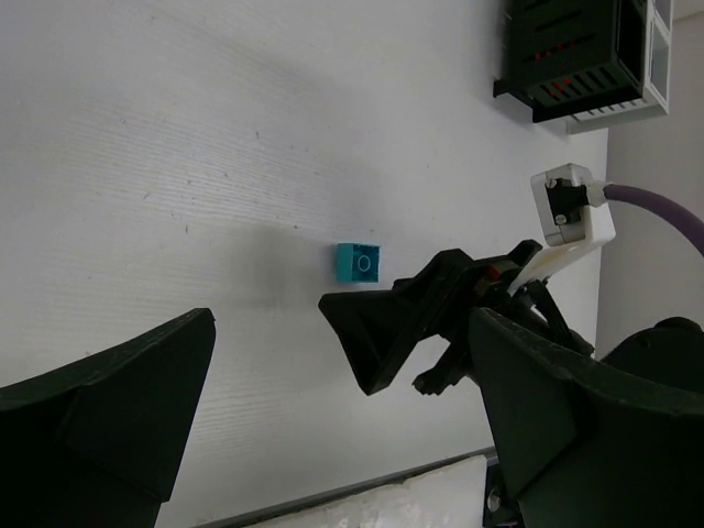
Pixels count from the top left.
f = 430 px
point <118, 83> depth (centimeters) ... 25.3
point <91, 461> camera distance (centimeters) ... 8.4
point <114, 322> depth (centimeters) ... 25.5
distance from camera to point <255, 141> (centimeters) ... 31.3
camera-nearest of point <92, 481> and point <73, 35> ... point <92, 481>
